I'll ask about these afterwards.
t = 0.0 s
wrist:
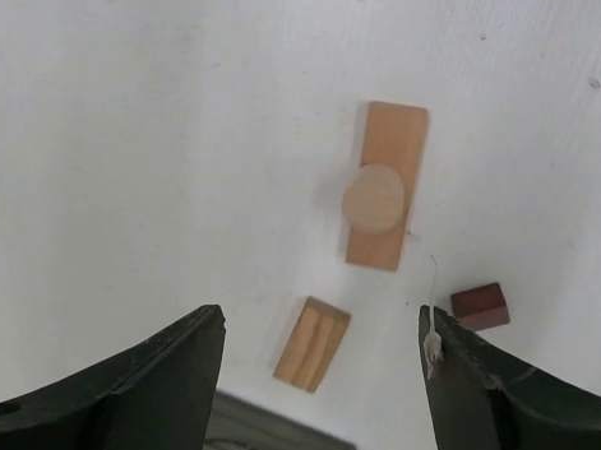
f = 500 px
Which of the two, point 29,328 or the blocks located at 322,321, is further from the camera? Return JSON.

{"answer": "point 29,328"}

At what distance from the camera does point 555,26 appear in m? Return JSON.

{"answer_m": 0.235}

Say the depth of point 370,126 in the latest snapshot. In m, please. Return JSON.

{"answer_m": 0.257}

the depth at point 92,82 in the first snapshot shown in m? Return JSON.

{"answer_m": 0.293}

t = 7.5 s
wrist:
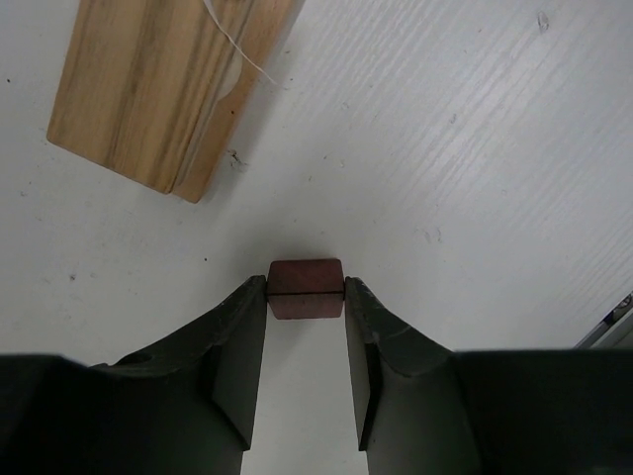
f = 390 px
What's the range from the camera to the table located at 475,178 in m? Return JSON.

{"answer_m": 0.152}

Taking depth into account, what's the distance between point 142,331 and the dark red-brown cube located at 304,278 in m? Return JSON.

{"answer_m": 0.082}

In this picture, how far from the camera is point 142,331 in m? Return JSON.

{"answer_m": 0.172}

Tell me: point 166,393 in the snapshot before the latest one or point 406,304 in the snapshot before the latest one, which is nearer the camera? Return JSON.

{"answer": "point 166,393 in the snapshot before the latest one"}

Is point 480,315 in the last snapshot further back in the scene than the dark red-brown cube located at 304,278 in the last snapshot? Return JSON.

{"answer": true}

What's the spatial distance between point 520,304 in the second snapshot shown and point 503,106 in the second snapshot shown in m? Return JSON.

{"answer_m": 0.088}

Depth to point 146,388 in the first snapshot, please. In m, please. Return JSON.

{"answer_m": 0.094}

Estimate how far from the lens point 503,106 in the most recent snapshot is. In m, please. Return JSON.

{"answer_m": 0.143}

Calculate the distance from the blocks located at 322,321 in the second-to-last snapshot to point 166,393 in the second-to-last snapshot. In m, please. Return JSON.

{"answer_m": 0.199}

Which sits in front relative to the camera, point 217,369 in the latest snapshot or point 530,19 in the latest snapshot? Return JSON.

{"answer": "point 217,369 in the latest snapshot"}

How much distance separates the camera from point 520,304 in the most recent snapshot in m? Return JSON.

{"answer_m": 0.176}

